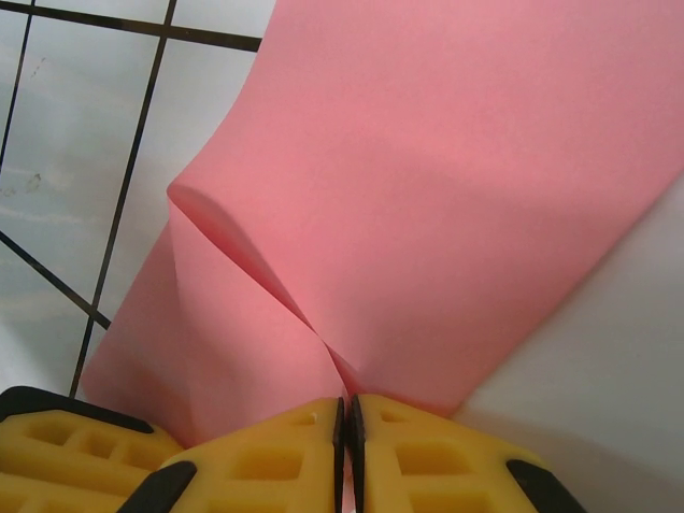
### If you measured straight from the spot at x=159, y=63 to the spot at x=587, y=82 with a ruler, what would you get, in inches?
4.9

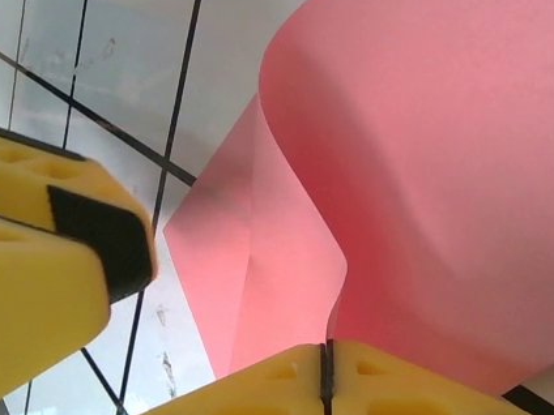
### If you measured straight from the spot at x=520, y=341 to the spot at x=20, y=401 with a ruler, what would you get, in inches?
12.1

